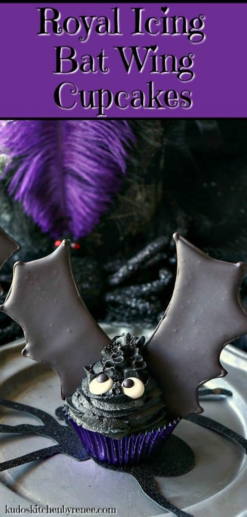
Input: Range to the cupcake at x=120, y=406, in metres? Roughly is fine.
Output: 0.51 metres.
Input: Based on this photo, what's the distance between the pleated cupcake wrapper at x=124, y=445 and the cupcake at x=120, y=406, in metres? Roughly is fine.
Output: 0.03 metres.
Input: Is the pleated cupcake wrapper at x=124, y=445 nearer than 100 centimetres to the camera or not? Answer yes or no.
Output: Yes.
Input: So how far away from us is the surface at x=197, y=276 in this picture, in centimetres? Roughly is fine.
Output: 53 centimetres.
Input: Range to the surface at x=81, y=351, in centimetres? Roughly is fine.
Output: 55 centimetres.
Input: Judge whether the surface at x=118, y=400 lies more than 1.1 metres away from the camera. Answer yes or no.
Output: No.
